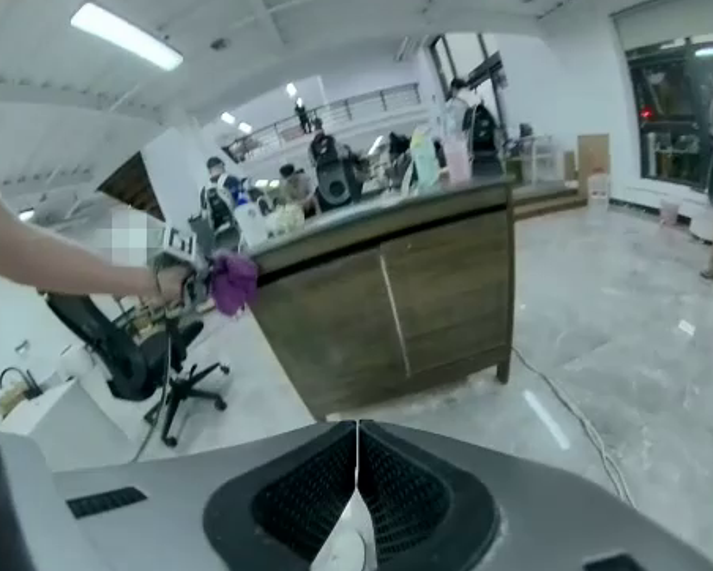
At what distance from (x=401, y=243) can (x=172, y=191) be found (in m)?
3.859

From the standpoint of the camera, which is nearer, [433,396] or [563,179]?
[433,396]

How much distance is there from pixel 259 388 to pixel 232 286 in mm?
978

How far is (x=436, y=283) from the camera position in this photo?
63.9 centimetres

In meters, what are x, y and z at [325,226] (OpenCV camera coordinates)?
(-0.073, -0.141, 0.561)

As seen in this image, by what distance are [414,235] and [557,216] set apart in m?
3.047

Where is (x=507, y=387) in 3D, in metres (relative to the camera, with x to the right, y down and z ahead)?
(0.592, 0.390, 0.795)

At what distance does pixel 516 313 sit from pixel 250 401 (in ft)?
5.096

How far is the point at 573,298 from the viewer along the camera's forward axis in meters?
1.093

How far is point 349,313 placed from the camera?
25.73 inches

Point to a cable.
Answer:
[590,431]

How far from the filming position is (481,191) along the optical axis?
0.549 m

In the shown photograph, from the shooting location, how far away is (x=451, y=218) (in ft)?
1.911

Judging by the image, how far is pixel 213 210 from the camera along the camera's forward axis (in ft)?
6.815

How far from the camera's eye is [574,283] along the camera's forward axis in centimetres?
121.5

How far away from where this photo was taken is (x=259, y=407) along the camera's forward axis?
1.115 m

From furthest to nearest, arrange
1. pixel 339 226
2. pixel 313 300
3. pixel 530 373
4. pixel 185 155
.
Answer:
pixel 185 155 → pixel 530 373 → pixel 313 300 → pixel 339 226
